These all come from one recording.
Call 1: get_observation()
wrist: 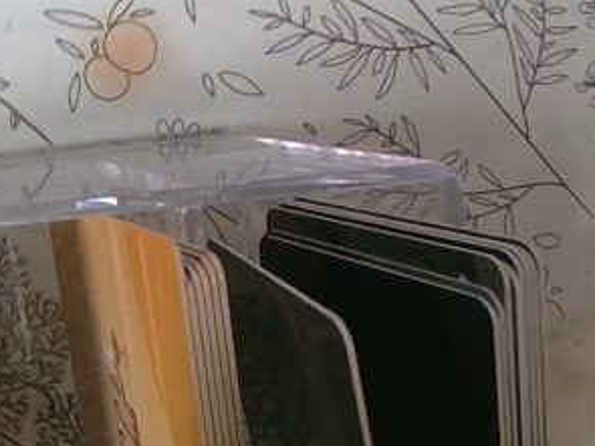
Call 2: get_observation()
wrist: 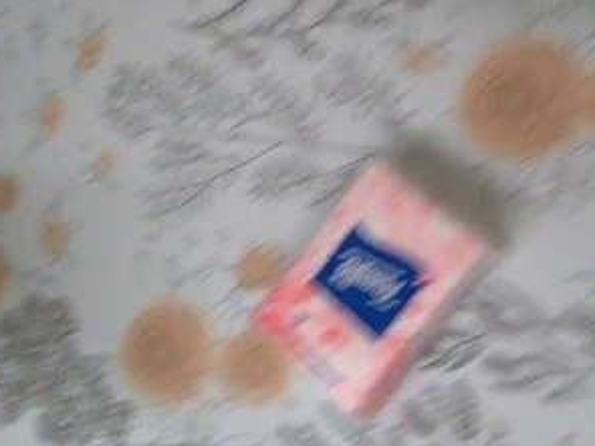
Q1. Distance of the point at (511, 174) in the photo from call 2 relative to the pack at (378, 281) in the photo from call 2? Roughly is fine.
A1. About 0.06 m

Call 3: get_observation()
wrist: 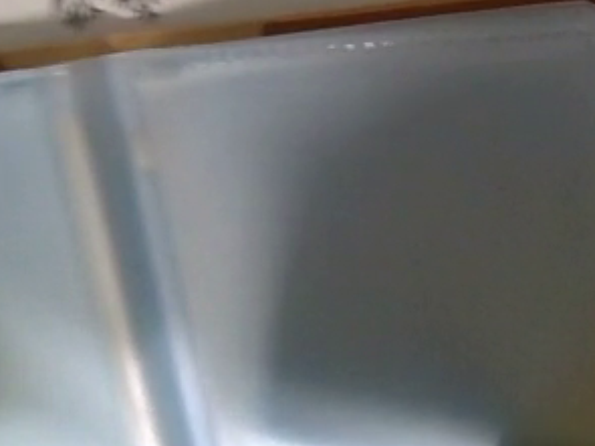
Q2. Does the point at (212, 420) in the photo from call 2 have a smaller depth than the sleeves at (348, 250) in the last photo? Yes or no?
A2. No

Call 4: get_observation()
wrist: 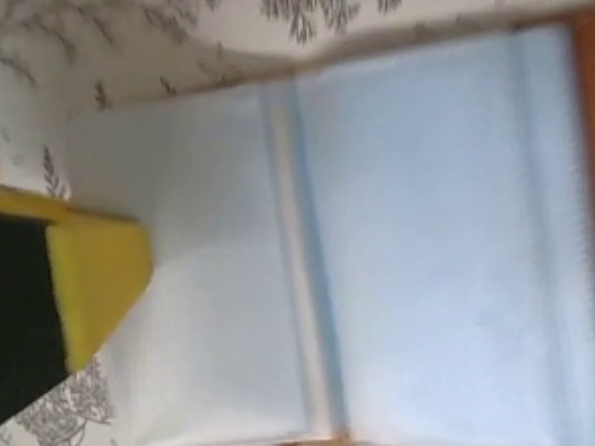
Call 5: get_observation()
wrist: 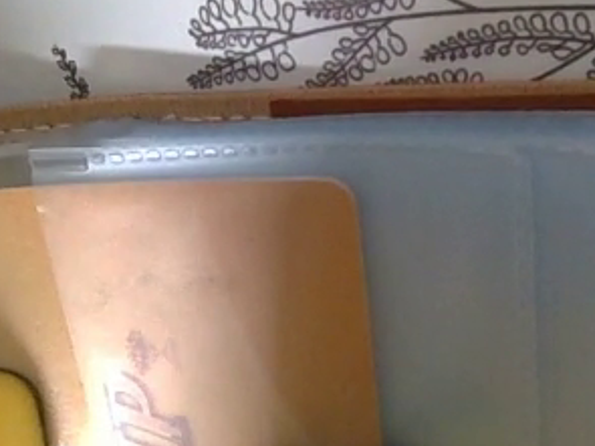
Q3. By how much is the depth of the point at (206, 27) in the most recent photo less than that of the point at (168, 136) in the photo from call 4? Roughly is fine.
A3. 0.15 m

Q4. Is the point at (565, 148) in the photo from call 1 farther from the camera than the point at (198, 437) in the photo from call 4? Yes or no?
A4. No

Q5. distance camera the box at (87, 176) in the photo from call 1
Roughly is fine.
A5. About 0.13 m

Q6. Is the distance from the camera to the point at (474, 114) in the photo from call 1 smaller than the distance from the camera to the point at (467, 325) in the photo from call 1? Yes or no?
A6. No

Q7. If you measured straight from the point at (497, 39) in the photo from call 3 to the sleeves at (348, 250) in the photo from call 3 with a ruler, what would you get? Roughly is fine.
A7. About 0.03 m

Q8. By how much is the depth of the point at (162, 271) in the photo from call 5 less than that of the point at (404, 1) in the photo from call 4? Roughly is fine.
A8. 0.10 m

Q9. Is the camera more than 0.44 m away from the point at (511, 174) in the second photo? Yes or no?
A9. No

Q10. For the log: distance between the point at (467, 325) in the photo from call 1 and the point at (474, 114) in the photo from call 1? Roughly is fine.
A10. About 0.09 m

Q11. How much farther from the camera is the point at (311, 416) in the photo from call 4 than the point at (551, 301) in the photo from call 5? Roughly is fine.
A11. 0.14 m

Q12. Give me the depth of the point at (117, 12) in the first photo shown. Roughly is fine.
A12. About 0.15 m

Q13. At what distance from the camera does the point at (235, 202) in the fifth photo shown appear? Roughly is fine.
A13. About 0.08 m

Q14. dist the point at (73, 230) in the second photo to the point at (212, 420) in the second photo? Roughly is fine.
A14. About 0.11 m

